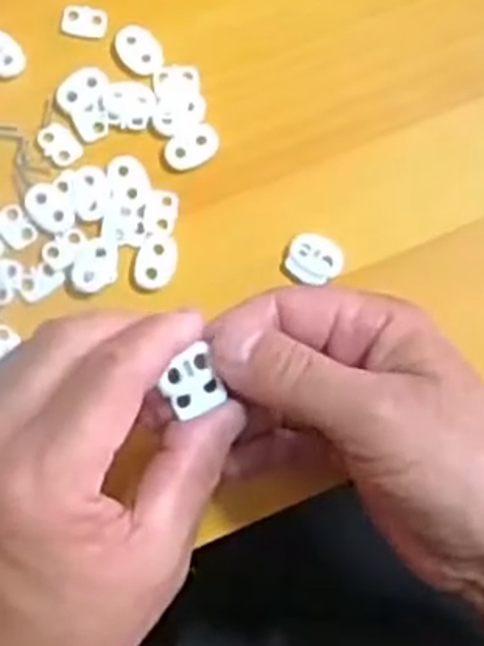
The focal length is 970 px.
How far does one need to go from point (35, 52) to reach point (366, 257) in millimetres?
164

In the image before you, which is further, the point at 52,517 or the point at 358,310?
the point at 358,310

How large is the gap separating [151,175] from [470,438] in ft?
0.563

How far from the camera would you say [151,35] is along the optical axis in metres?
0.401

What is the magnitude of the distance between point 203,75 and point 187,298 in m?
0.095

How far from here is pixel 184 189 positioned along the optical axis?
39.7 cm

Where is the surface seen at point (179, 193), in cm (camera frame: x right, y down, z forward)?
(-2.6, -5.3, 39.7)

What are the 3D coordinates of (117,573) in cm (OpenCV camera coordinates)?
(-3.6, 7.2, 29.1)

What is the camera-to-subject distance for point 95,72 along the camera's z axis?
401mm

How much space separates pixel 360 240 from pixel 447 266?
38 millimetres

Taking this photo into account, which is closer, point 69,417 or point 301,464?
point 69,417

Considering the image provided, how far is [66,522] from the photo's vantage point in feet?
0.905

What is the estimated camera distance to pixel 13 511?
0.892 feet

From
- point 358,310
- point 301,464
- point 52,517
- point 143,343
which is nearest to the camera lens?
point 52,517

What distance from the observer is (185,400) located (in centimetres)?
32.5

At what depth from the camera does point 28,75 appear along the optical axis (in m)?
0.403

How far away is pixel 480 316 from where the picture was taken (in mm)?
394

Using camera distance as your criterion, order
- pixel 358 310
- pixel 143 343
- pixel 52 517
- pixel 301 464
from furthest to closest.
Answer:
pixel 301 464 → pixel 358 310 → pixel 143 343 → pixel 52 517

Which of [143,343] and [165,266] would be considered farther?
[165,266]

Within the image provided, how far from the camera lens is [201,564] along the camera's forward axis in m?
0.456

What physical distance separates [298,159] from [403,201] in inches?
1.86

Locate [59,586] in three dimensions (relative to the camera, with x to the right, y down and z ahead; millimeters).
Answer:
(-50, 72, 279)

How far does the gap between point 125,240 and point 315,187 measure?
0.081 meters
